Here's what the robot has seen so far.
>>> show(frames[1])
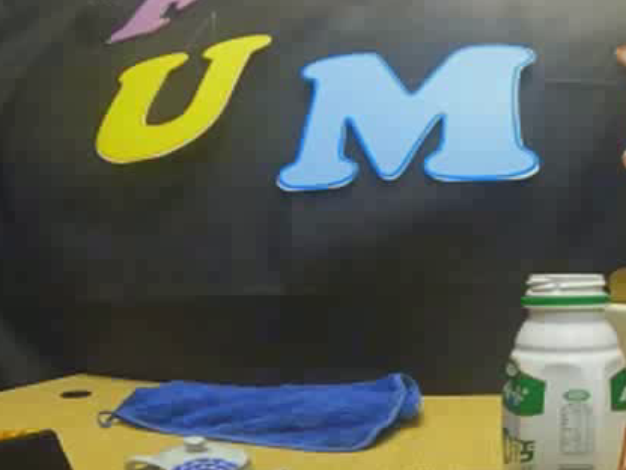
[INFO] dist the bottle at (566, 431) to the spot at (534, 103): 0.563m
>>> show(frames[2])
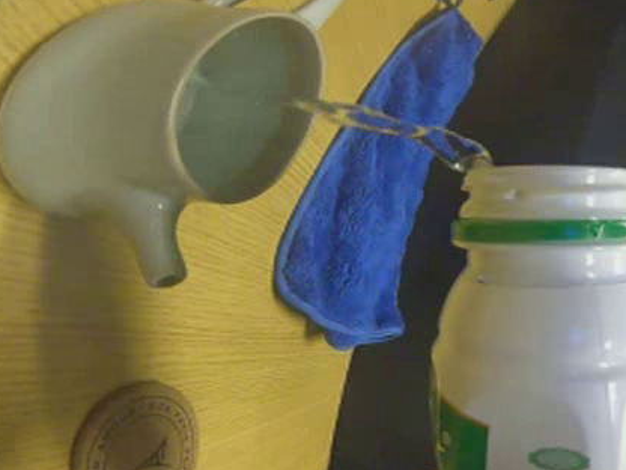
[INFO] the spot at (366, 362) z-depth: 0.521m
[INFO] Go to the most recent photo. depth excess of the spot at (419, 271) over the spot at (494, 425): 0.439m
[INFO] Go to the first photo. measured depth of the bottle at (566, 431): 0.164m
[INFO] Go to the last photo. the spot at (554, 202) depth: 0.079m
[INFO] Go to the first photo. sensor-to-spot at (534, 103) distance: 0.581m
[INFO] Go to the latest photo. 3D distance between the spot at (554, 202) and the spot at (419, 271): 0.449m
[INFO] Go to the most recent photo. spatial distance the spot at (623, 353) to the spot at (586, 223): 0.030m
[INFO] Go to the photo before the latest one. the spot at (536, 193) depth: 0.564m
